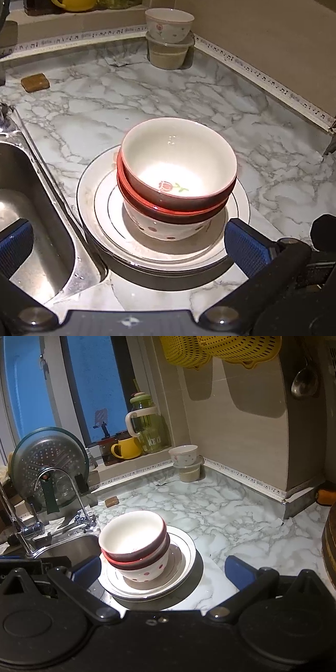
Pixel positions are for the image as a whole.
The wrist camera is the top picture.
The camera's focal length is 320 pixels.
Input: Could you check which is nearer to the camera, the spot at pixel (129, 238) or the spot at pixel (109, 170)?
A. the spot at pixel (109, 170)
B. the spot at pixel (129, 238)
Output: B
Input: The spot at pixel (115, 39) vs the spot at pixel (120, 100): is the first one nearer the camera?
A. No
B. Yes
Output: A
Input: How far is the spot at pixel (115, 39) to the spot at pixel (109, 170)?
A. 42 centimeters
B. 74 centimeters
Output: A
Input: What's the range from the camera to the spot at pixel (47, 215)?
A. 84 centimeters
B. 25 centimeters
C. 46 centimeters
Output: C
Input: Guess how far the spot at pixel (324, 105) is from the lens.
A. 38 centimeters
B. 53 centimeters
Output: B
